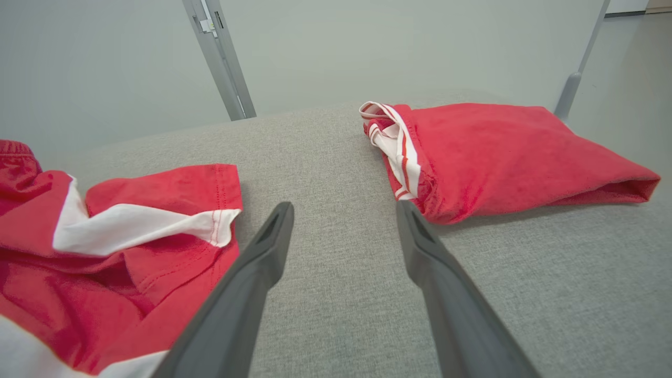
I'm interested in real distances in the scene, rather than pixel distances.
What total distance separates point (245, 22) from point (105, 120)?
47.4 centimetres

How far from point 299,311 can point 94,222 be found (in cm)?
14.4

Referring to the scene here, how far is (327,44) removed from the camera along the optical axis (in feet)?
2.130

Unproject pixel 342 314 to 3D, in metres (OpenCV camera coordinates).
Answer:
(0.004, 0.078, 0.159)

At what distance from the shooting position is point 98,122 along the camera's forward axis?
690 millimetres

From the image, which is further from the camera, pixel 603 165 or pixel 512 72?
pixel 512 72

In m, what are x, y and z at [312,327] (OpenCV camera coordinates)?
(-0.014, 0.084, 0.156)

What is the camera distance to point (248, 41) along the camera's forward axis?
62.7cm

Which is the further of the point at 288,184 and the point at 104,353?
the point at 288,184

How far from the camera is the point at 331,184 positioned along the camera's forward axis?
0.813ft

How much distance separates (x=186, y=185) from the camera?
0.706 feet

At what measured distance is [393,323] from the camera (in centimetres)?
15.3

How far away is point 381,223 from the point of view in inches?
8.10

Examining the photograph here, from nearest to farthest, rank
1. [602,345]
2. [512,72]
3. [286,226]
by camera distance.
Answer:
[286,226]
[602,345]
[512,72]

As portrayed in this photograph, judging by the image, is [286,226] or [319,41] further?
[319,41]

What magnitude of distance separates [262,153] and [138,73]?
573 mm

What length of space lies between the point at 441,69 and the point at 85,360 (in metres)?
0.840

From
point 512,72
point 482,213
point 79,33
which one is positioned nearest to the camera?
point 482,213

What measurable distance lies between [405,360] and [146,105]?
2.713 ft

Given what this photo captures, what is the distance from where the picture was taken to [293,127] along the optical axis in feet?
1.179

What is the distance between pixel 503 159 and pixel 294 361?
199 mm

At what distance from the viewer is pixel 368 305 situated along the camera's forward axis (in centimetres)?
16.1

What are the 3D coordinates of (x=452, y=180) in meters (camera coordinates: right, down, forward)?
(0.086, -0.006, 0.189)
